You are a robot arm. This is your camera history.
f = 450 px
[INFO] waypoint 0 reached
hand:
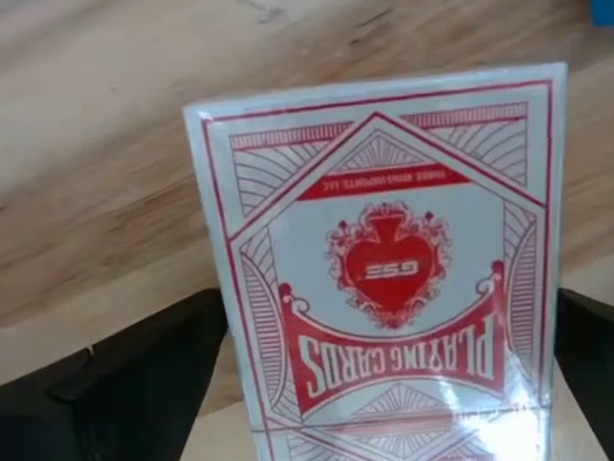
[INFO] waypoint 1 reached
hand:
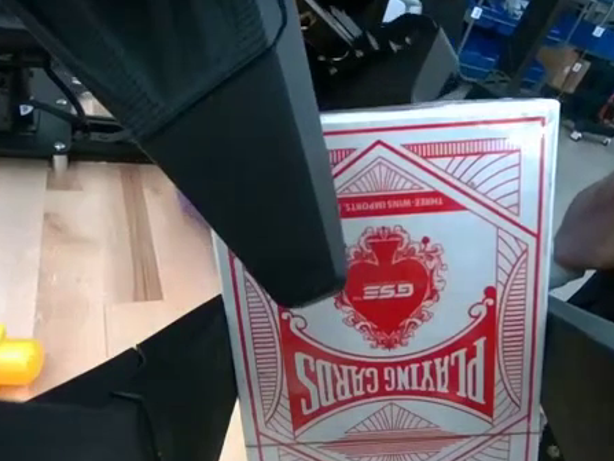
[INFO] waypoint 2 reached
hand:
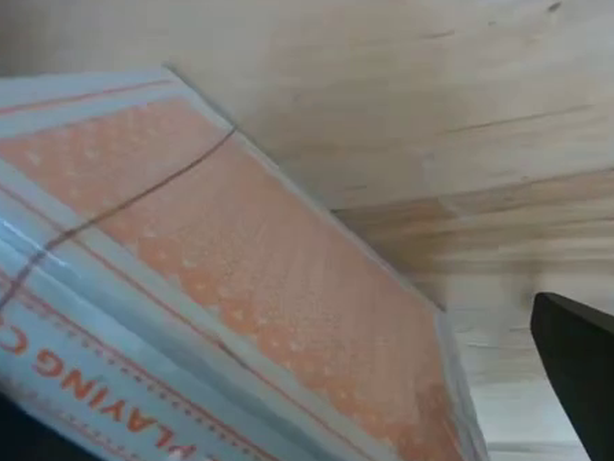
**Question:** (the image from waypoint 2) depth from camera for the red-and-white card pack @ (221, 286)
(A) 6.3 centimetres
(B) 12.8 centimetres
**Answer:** A

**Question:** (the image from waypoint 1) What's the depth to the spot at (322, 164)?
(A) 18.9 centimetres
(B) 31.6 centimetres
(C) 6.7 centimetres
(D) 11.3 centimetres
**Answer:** C

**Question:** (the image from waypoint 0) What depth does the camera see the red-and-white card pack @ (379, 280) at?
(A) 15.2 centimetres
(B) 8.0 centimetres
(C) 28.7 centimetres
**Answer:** B

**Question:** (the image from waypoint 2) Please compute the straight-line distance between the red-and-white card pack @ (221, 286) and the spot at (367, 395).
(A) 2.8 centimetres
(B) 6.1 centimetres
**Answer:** A

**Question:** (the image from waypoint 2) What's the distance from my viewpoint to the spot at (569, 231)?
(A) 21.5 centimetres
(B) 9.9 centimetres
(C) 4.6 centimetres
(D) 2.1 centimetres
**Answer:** B

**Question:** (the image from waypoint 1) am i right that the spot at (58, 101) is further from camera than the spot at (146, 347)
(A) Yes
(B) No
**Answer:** A

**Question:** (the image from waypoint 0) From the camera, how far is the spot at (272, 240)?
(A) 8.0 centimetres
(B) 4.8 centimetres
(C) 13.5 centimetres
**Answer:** A

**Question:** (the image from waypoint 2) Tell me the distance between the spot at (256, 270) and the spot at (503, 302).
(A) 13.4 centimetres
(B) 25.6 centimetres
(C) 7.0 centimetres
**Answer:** C

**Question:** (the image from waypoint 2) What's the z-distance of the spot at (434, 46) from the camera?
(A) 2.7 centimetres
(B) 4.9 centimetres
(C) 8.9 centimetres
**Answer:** C

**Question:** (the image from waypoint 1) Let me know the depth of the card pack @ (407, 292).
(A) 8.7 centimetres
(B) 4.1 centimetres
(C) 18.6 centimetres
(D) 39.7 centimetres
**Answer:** A

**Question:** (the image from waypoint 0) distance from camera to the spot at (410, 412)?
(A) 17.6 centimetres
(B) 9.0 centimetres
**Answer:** B

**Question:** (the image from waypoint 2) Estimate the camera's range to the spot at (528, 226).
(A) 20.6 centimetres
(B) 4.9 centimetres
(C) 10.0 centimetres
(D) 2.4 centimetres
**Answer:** C

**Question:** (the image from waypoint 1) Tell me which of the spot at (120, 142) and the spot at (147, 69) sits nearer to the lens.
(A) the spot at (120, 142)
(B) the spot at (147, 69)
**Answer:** B

